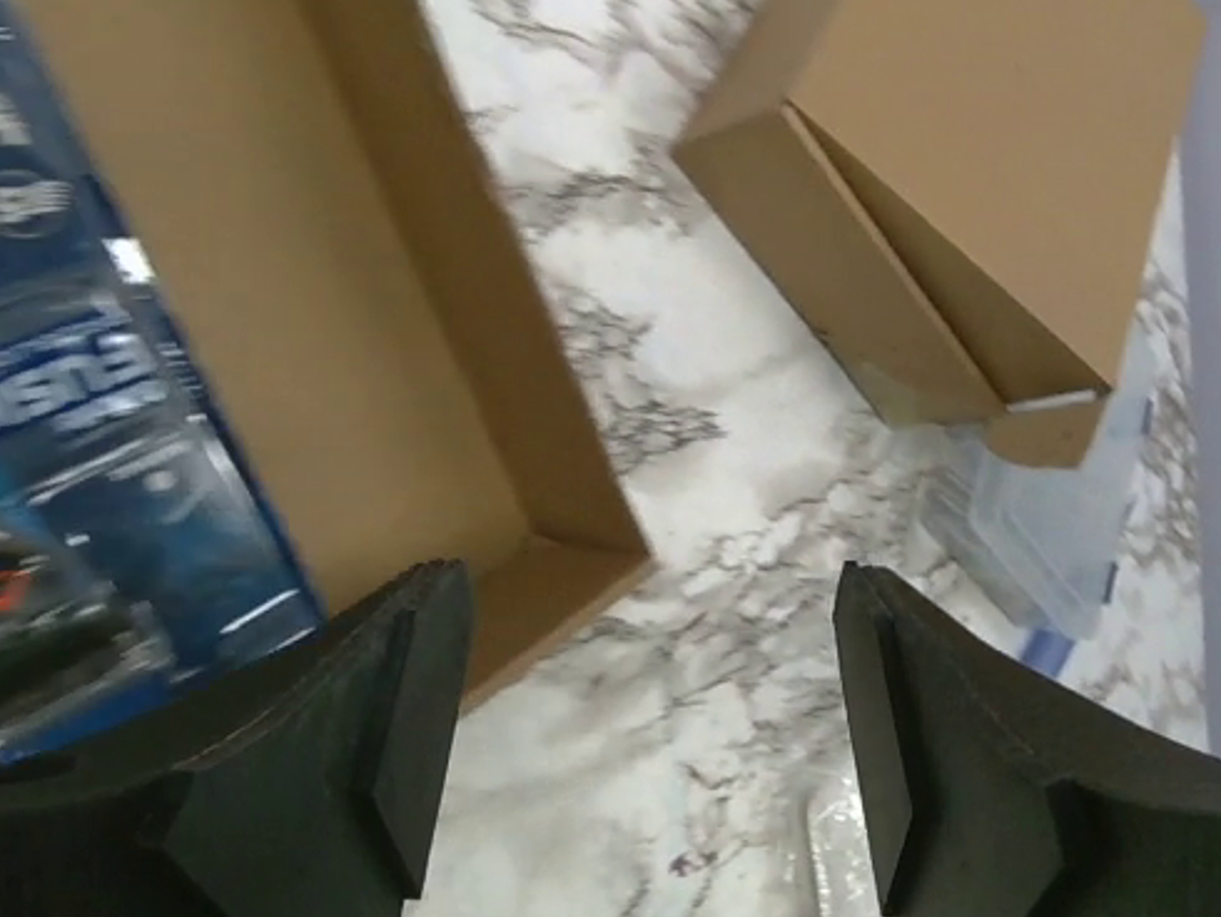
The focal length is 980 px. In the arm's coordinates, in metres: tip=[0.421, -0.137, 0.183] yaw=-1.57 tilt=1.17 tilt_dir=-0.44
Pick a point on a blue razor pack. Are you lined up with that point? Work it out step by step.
Blue razor pack: pixel (93, 556)
Where the gripper would land if lowered straight down: (254, 580)
Error right in the picture ~ -0.040 m
Error up in the picture ~ 0.006 m
Picture right, in the arm's axes = (cos(yaw), sin(yaw)) = (cos(-1.57), sin(-1.57)) = (0.001, -1.000)
Picture up, in the arm's axes = (-sin(yaw), cos(yaw)) = (1.000, 0.001)
Move = error right * picture right + error up * picture up = -0.040 * (0.001, -1.000) + 0.006 * (1.000, 0.001) = (0.006, 0.040) m
Target = tip + move = (0.421, -0.137) + (0.006, 0.040) = (0.427, -0.097) m
Distance to move = sqrt(0.006**2 + 0.040**2) = 0.040 m
Lined up (within 0.02 m)? 0.040 >= 0.02, so no
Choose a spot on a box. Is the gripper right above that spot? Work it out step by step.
Box: pixel (933, 133)
Where the gripper would land if lowered straight down: (254, 580)
Error right in the picture ~ 0.221 m
Error up in the picture ~ 0.172 m
Picture right, in the arm's axes = (cos(yaw), sin(yaw)) = (cos(-1.57), sin(-1.57)) = (0.001, -1.000)
Picture up, in the arm's axes = (-sin(yaw), cos(yaw)) = (1.000, 0.001)
Move = error right * picture right + error up * picture up = 0.221 * (0.001, -1.000) + 0.172 * (1.000, 0.001) = (0.172, -0.221) m
Target = tip + move = (0.421, -0.137) + (0.172, -0.221) = (0.593, -0.358) m
Distance to move = sqrt(0.172**2 + (-0.221)**2) = 0.280 m
Lined up (within 0.02 m)? 0.280 >= 0.02, so no
